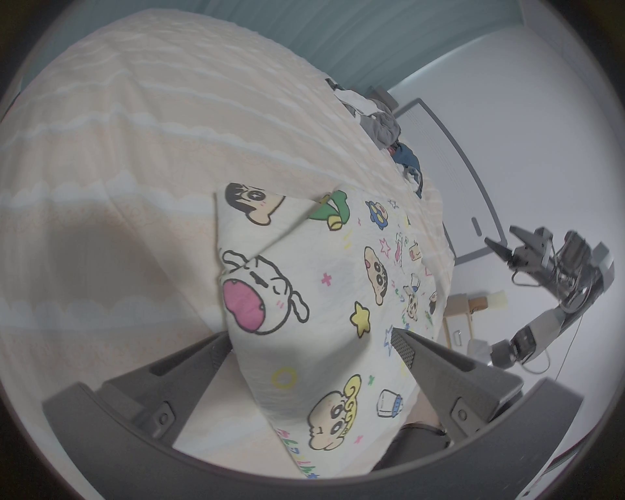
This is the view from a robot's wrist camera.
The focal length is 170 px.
Is the surface at (315,276) less than 1.9 inches from the camera? Format: JSON
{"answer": false}
Please report how much more distance separates the camera from the surface at (433,182) than from the surface at (327,377). In inches, please. Format: JSON
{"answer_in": 42}
Is the separation between the surface at (285,360) and the camera under 6 inches? Format: JSON
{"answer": true}
Give the depth of the surface at (252,132) relative to the camera. In inches, please. Format: JSON
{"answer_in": 6}
For this photo, is the surface at (419,112) or the surface at (263,391) closer to the camera? Format: JSON
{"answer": "surface at (263,391)"}
Estimate the real-world distance between the surface at (252,132) and the surface at (315,276). In inches, please. Format: JSON
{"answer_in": 7}
